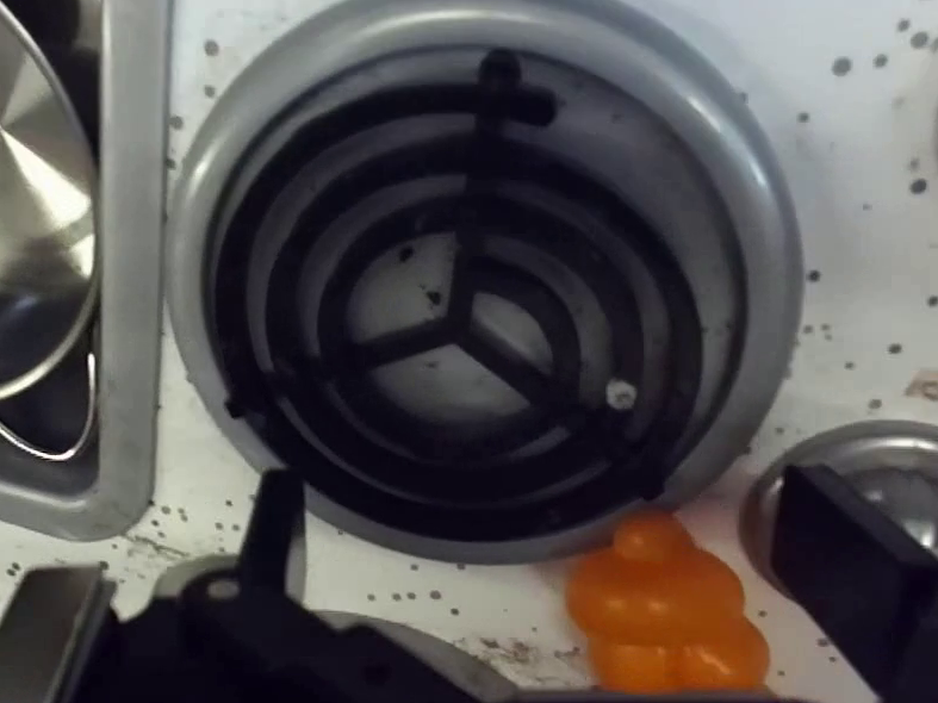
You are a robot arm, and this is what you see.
Question: Tell me how far into the scene the stovetop burner at <504, 474> sits, measured from the camera. Report lengths in inches.
Answer: The camera is 7.9 in from the stovetop burner at <504, 474>.

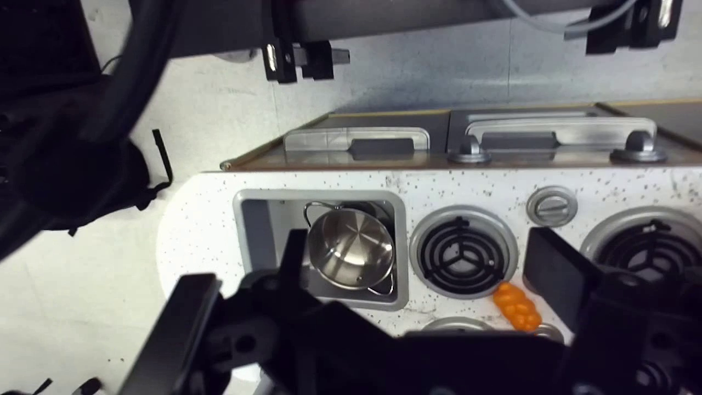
Question: Tell me how far into the scene the shiny silver pot at <349, 239> sits, measured from the camera. Report lengths in inches.
Answer: The camera is 23.0 in from the shiny silver pot at <349, 239>.

